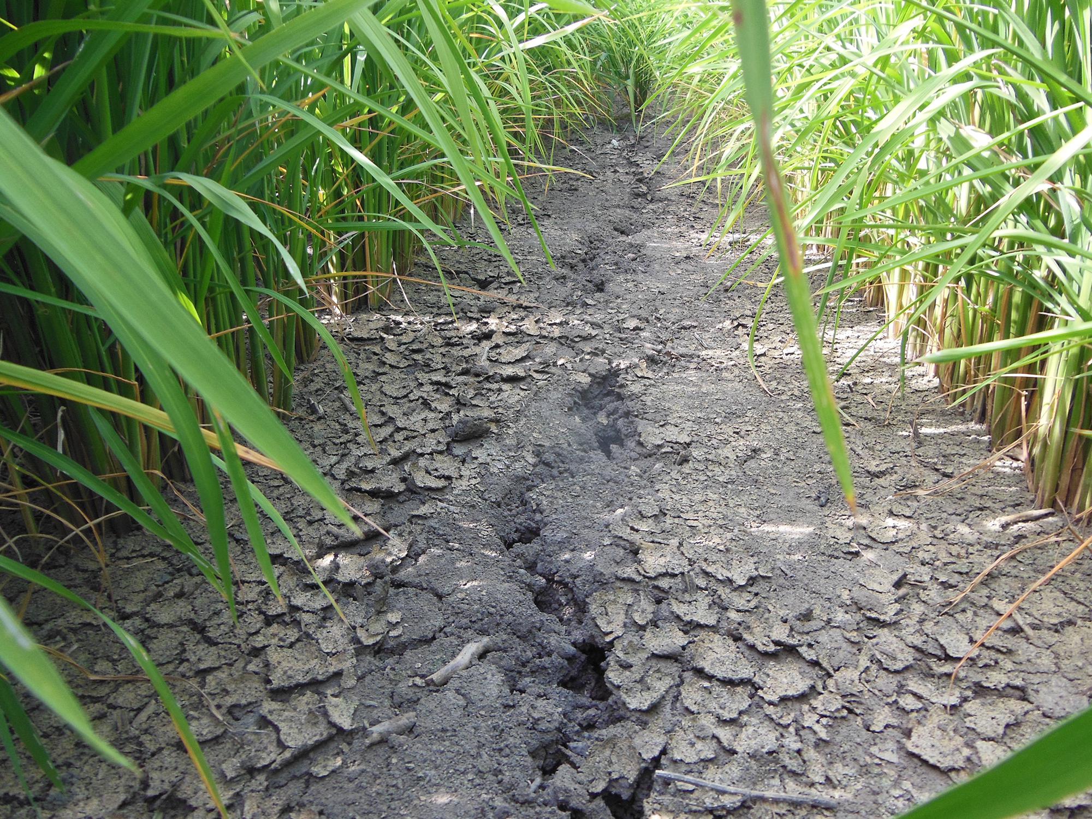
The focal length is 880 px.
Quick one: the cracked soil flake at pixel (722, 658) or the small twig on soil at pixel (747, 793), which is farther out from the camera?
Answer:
Between the small twig on soil at pixel (747, 793) and the cracked soil flake at pixel (722, 658), the more distant from the lens is the cracked soil flake.
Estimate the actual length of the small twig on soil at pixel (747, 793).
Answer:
The length of the small twig on soil at pixel (747, 793) is about 5.3 centimeters.
